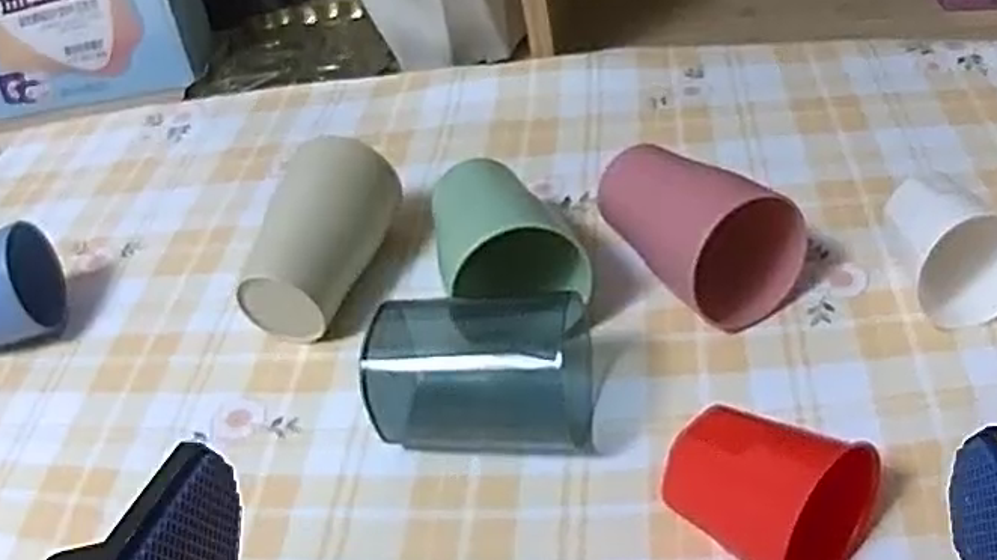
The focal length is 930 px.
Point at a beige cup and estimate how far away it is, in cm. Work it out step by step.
Location: (338, 193)
Endpoints: (269, 332), (364, 143)
Apparent size = sqrt((364 - 269)^2 + (332 - 143)^2) = 212 px
Actual size: about 11.8 cm
Depth = focal length * actual size / apparent size = 930 * 11.8 / 212 = 51.8 cm
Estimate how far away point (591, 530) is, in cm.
37.1
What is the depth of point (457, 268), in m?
0.429
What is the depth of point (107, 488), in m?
0.411
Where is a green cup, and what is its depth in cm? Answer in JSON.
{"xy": [488, 220], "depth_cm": 44.2}
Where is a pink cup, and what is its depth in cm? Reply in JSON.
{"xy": [705, 228], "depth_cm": 42.4}
